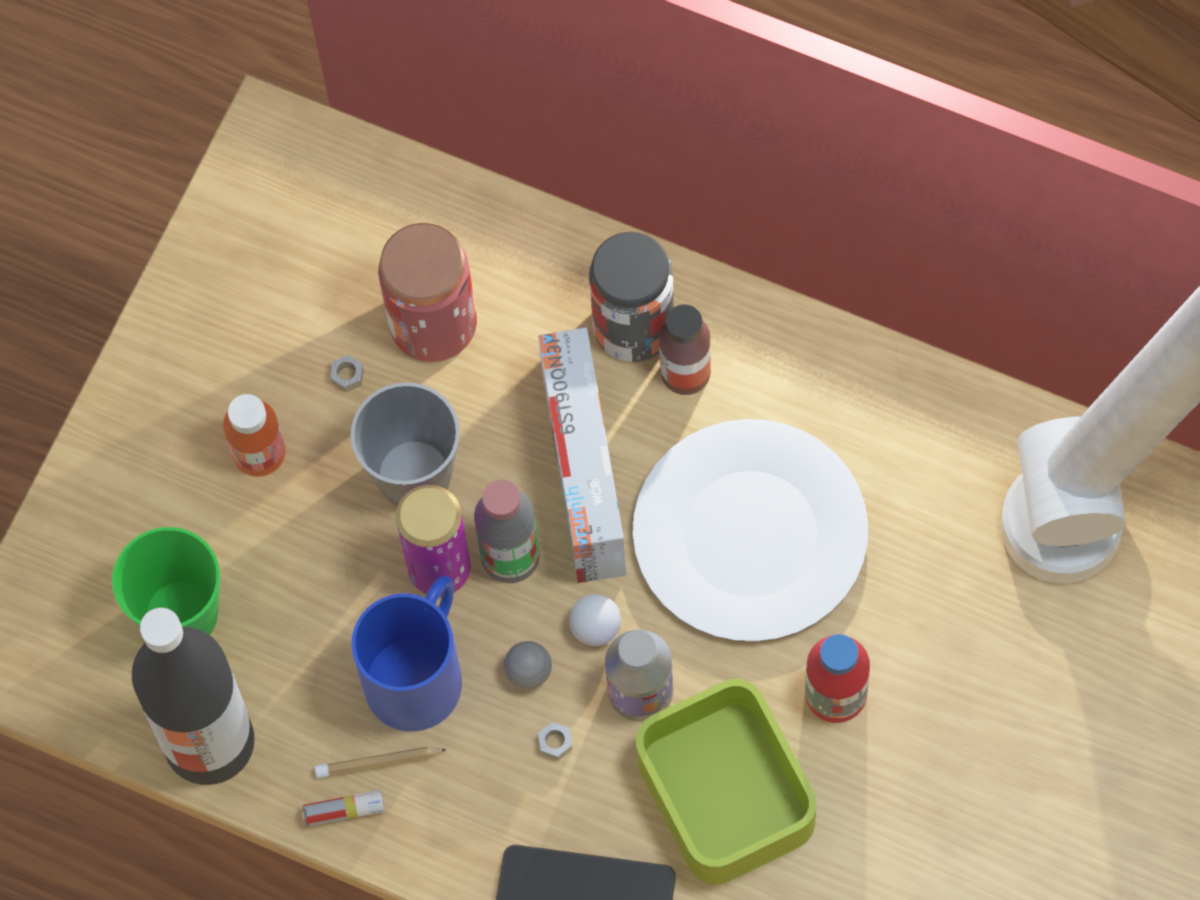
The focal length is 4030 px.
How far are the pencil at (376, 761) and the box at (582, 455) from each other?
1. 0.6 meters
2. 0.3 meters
2.

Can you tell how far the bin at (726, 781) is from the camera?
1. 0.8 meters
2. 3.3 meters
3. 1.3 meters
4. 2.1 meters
2.

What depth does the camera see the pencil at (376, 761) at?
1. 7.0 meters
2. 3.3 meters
2.

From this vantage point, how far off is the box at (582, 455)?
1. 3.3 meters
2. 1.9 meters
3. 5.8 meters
1.

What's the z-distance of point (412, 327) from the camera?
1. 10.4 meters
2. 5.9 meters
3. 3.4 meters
3.

